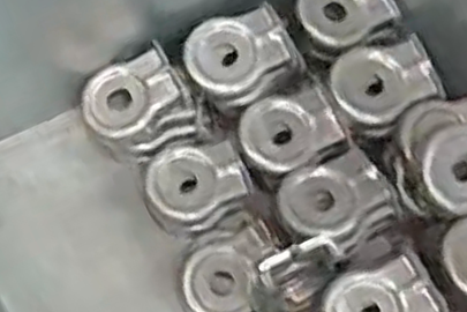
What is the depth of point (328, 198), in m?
0.939
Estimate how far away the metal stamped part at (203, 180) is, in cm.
100.1
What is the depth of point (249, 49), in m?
0.977
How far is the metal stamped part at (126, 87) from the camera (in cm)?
98.5
